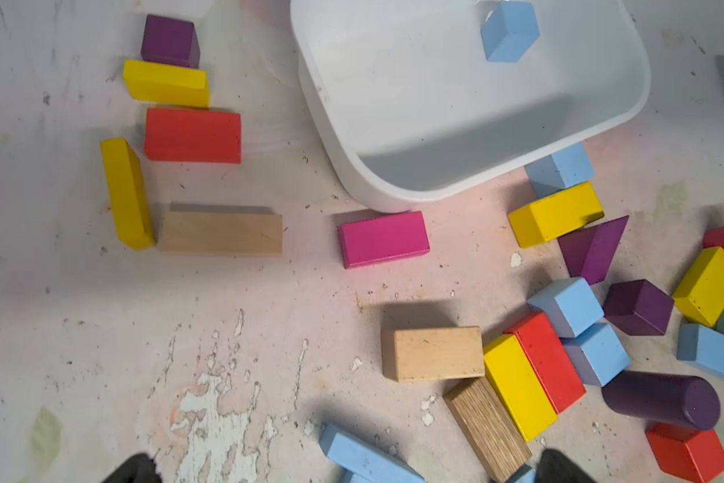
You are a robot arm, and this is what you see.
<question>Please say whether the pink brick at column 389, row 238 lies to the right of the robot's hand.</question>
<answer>Yes</answer>
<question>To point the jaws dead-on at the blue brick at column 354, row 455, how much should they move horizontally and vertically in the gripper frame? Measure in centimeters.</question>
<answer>Right 0.6 cm and down 12.6 cm</answer>
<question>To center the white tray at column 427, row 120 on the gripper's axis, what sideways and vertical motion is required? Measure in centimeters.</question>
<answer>Right 6.6 cm and up 2.5 cm</answer>
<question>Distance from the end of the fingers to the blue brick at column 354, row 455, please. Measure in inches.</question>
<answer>Roughly 6.1 in</answer>
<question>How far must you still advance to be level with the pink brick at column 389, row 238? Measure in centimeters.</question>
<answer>Roughly 17.5 cm</answer>
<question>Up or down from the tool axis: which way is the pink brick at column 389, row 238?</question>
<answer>Down</answer>
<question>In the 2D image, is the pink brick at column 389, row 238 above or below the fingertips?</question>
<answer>Above</answer>
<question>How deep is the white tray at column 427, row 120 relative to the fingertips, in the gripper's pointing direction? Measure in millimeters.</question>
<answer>Roughly 249 mm</answer>
